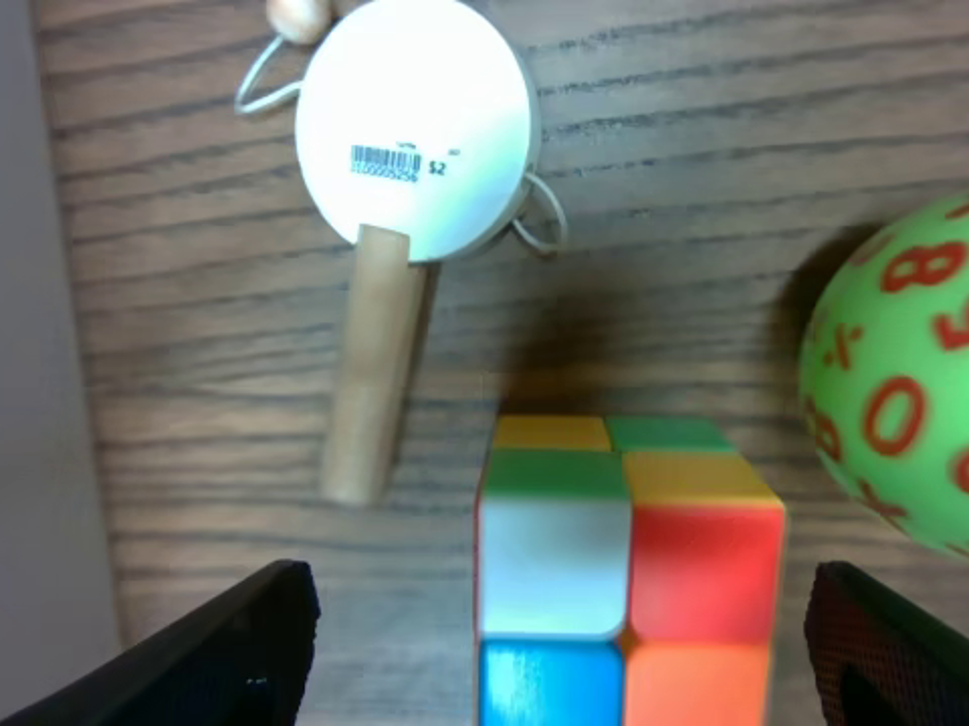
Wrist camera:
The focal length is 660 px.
Robot, how far forward along the gripper's pointing direction is the colour cube located at (630, 517) from your fingertips, in cm?
Answer:
About 0.8 cm
With depth held fixed, what translation aligns the gripper with the colour cube located at (630, 517), in cm?
Answer:
Right 1.2 cm; up 0.9 cm
how far forward along the gripper's pointing direction is the round white wooden-handled drum relative to the finger tips
Answer in cm.
Answer:
About 6.1 cm
What's the range from the camera to the wooden handle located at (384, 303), in cm?
Answer:
About 13.1 cm
How much lateral travel brings the tool tip in line with the round white wooden-handled drum, in cm?
Answer:
Left 2.6 cm
Tell me if the wooden handle is further right than the fingers.
Answer:
No
Where is the round white wooden-handled drum vertically relative to where my hand is pointing, in the wrist camera image, in cm?
Answer:
Up 6.4 cm
